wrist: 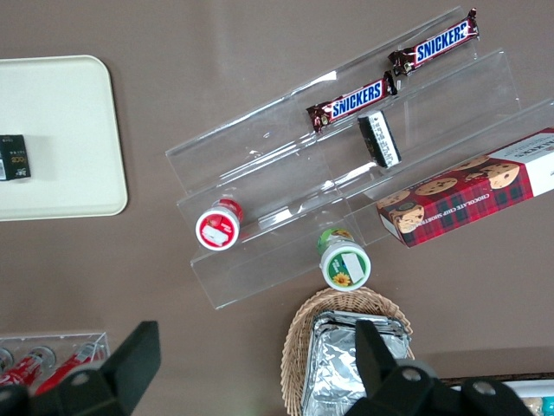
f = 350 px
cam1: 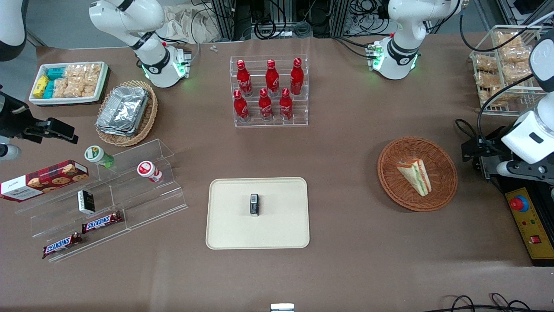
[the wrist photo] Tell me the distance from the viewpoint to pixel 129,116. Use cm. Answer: 55.8 cm.
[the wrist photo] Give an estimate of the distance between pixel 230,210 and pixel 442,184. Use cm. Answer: 26.0 cm.
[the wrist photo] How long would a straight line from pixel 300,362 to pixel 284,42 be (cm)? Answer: 54.1 cm.
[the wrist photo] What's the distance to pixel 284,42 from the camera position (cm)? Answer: 53.1 cm.
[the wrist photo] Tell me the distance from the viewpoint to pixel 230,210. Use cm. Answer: 44.5 cm.
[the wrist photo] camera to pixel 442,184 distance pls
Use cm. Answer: 40.5 cm.
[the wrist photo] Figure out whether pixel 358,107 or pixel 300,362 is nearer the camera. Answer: Pixel 358,107.
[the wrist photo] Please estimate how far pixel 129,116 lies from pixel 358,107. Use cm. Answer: 36.3 cm.
